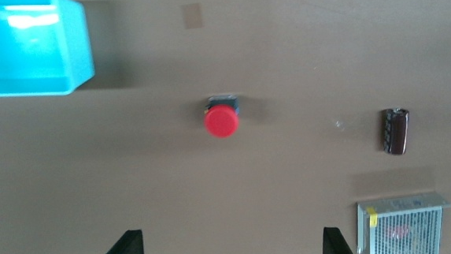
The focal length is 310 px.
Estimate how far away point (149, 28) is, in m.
0.386
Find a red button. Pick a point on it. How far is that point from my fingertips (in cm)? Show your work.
Where the fingertips would meet: pixel (235, 235), depth: about 16.4 cm
Red button: pixel (221, 118), depth: about 35.1 cm
Forward = object depth - fingertip depth = 35.1 - 16.4 = 18.7 cm
Right of the fingertips: about -2.7 cm
Down from the fingertips: about -6.4 cm
Distance = sqrt(forward^2 + right^2 + down^2) = sqrt(18.7^2 + (-2.7)^2 + (-6.4)^2) = 19.9 cm
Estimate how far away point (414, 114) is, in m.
0.440
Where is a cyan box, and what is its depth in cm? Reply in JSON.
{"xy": [46, 57], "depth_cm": 39.1}
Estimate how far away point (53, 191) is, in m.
0.445
